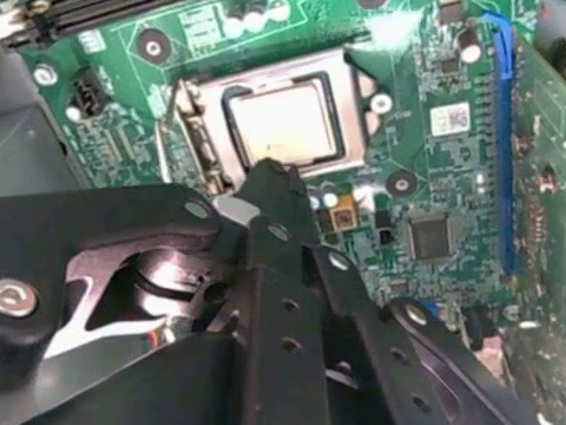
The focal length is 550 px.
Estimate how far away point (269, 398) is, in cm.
7.1
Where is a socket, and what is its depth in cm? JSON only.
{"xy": [336, 69], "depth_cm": 18.5}
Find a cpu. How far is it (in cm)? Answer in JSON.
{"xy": [284, 123], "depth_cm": 19.7}
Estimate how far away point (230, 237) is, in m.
0.121
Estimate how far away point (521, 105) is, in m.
0.166
